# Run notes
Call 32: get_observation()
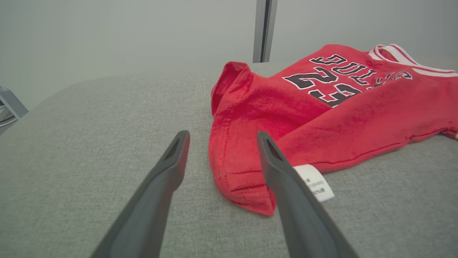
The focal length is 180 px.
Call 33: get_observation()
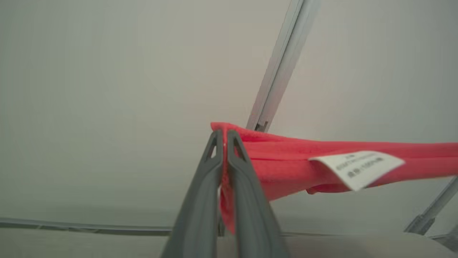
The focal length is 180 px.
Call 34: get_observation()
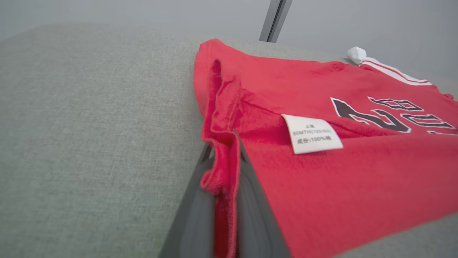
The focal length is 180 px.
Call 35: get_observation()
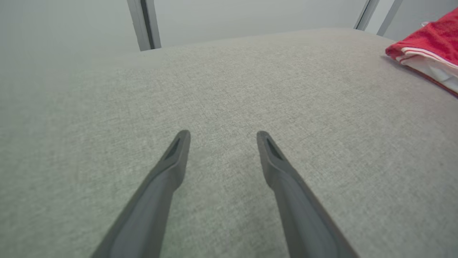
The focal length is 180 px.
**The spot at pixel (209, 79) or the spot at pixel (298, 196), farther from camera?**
the spot at pixel (209, 79)

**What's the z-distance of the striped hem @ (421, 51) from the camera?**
22.4 cm

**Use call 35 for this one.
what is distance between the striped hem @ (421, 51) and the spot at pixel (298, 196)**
31.2 cm

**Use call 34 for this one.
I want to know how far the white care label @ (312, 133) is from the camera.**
14.8 cm

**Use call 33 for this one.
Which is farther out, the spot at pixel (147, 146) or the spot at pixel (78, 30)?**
the spot at pixel (147, 146)

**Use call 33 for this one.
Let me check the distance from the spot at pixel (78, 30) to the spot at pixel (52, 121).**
22.0 cm

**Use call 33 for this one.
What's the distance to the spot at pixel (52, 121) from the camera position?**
38.9 cm

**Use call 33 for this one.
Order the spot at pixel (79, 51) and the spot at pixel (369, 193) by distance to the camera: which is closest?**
the spot at pixel (79, 51)

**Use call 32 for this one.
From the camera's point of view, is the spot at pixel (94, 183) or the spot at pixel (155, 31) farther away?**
the spot at pixel (155, 31)

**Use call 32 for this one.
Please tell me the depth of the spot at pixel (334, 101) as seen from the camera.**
23.0 cm

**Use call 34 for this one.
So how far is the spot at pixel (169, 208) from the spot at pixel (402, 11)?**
85.5 cm

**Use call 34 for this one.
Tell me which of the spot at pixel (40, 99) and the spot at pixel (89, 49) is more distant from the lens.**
the spot at pixel (89, 49)

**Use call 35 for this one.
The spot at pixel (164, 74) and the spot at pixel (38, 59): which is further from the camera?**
the spot at pixel (38, 59)

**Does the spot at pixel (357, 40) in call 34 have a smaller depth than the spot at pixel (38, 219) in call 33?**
no

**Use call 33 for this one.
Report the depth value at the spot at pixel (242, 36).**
38.8 cm

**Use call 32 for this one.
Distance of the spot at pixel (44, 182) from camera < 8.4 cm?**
no

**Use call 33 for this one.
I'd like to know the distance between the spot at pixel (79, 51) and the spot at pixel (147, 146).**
24.9 cm

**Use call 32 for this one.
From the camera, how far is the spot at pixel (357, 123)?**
18.2 cm

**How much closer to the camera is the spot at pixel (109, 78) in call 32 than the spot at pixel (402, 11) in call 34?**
16.8 cm

